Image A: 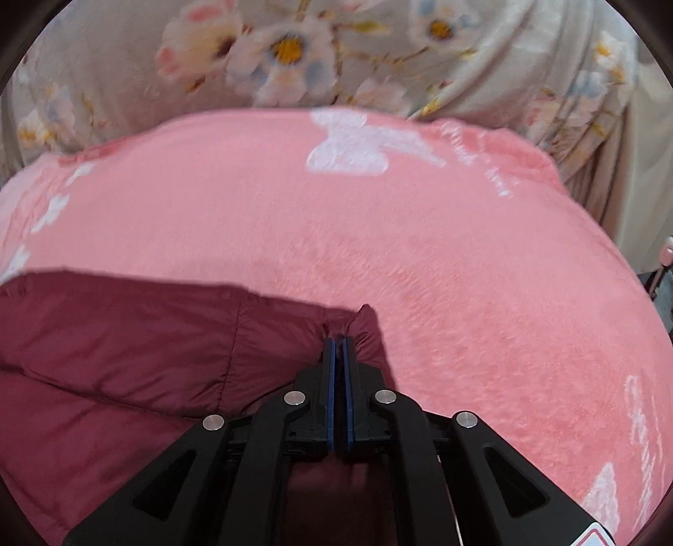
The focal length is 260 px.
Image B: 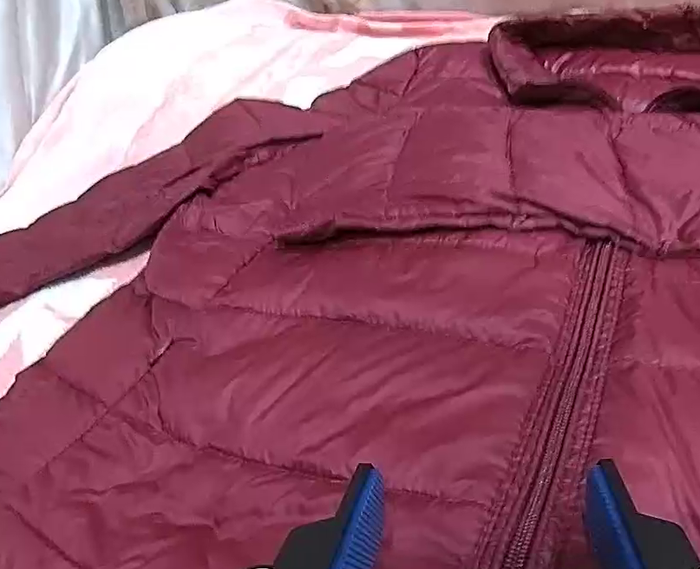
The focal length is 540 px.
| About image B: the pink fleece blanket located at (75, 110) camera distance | 59.9 centimetres. |
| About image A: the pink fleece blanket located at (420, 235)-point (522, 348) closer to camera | Point (522, 348). |
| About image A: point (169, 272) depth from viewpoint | 18.0 centimetres. |
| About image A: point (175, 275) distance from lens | 17.7 centimetres. |
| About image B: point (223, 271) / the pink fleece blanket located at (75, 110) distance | 49.0 centimetres. |
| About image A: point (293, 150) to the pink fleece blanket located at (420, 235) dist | 22.1 centimetres. |
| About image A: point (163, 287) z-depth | 15.8 centimetres. |
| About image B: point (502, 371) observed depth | 16.6 centimetres. |
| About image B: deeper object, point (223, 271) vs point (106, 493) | Point (223, 271). |
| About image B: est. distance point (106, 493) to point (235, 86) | 48.6 centimetres. |
